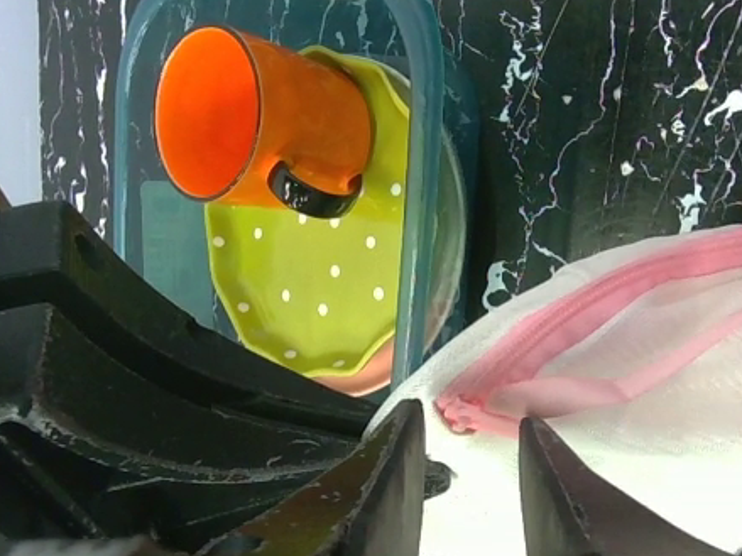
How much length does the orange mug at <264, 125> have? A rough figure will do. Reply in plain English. Looks like 116 mm.
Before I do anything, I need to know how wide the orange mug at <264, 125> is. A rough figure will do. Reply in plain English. Close to 80 mm.
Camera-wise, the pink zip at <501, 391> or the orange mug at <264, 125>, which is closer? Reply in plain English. Should be the pink zip.
